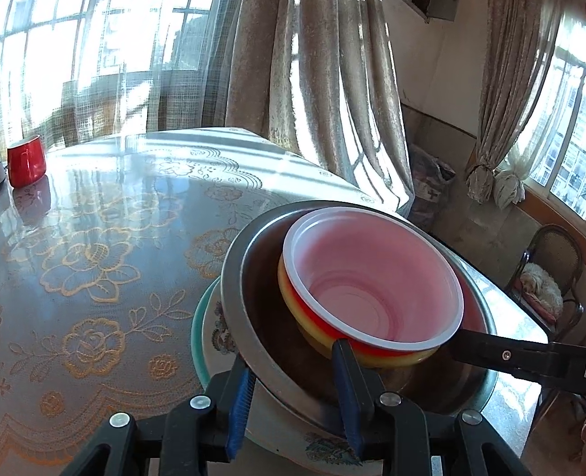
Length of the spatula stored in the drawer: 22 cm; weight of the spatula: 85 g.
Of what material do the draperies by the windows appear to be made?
Woven fabric.

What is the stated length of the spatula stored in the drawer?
22 cm.

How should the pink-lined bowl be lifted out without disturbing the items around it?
Grip it gently by its rim and raise it slowly straight up.

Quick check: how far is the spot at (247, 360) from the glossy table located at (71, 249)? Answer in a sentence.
Going straight from the spot at (247, 360) to the glossy table located at (71, 249) covers 27.2 cm.

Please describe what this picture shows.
The picture shows a stack of nested bowls resting on plates on a shiny, floral-patterned table, with dark gripper fingers in the foreground and curtained windows behind.

